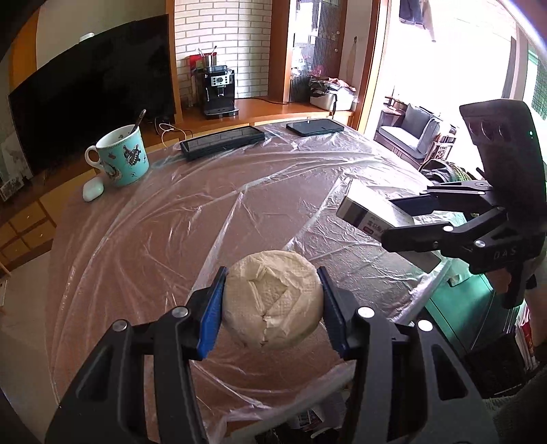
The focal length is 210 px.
> What distance is the dark keyboard at x=222, y=142 from the camera at?
Roughly 0.35 m.
> The dark keyboard at x=222, y=142 from the box at x=366, y=212, distance?
Roughly 0.30 m.
> Which is farther out, the phone at x=315, y=127 or the round table at x=205, y=212?
The phone.
> Give me the range from the camera to the teal mug at x=121, y=155.
Roughly 0.25 m.
> How much more depth does the box at x=366, y=212 have than the crumpled white tissue ball at x=272, y=304?
Roughly 0.04 m.
> How far does the white earbud case at x=92, y=189 lie from the point of view of this shot?
Roughly 0.26 m.
